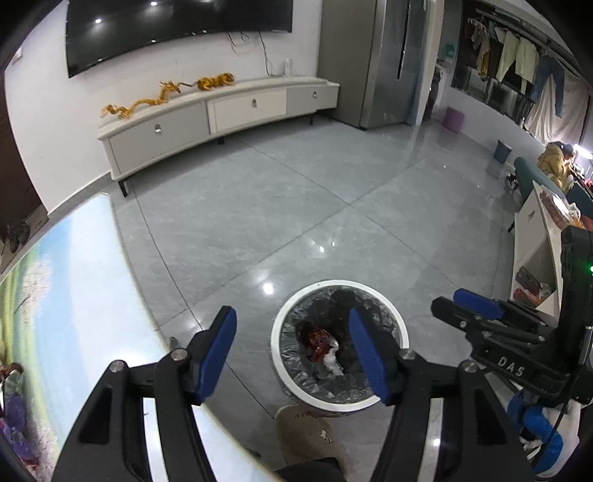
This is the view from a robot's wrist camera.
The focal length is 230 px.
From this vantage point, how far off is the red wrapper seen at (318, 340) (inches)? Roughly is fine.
18 inches.

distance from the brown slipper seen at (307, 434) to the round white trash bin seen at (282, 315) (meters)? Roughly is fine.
0.31 meters.

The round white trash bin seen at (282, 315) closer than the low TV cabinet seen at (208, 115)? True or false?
True.

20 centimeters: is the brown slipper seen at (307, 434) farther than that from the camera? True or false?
True.

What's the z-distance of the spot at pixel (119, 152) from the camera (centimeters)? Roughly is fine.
84 centimeters.

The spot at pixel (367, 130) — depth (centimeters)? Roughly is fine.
175 centimeters.

